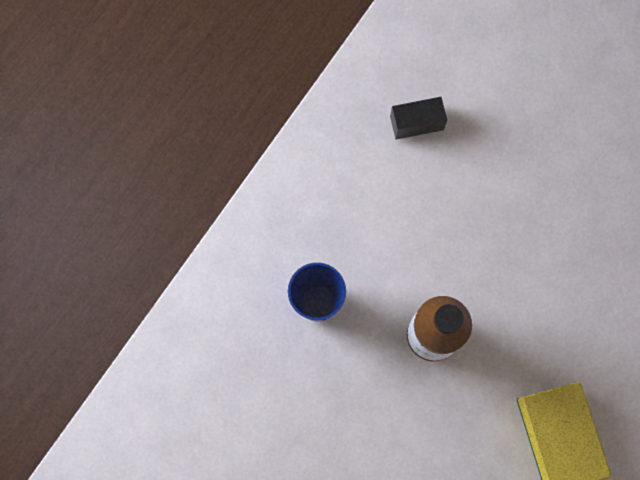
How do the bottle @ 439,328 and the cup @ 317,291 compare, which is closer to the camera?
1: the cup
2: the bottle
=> 2
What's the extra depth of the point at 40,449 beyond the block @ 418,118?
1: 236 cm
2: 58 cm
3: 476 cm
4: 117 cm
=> 2
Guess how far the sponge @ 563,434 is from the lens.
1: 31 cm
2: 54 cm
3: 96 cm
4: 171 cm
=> 3
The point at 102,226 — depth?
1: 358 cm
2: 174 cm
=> 2
